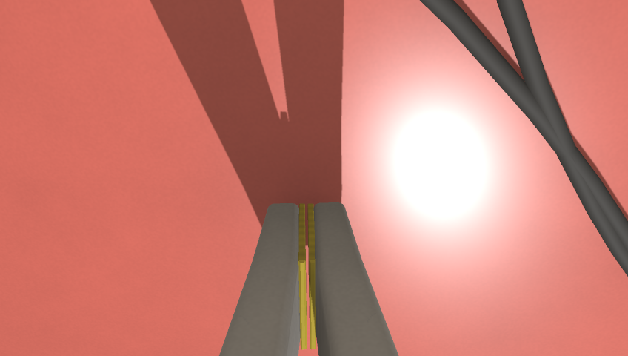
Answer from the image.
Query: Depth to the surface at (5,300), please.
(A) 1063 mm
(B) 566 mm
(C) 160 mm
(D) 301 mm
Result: (C) 160 mm
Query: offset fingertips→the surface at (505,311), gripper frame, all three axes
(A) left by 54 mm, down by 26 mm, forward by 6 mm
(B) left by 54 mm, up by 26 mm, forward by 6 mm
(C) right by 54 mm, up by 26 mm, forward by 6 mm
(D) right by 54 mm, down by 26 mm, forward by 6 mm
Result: (D) right by 54 mm, down by 26 mm, forward by 6 mm
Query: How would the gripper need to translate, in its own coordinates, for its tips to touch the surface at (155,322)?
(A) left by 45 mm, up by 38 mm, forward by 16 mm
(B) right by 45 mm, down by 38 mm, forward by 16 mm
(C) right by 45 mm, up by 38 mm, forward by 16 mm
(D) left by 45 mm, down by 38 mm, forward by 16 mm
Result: (D) left by 45 mm, down by 38 mm, forward by 16 mm
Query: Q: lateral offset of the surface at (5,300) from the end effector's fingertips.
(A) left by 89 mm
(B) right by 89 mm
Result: (A) left by 89 mm
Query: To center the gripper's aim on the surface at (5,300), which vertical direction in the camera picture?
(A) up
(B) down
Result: (B) down
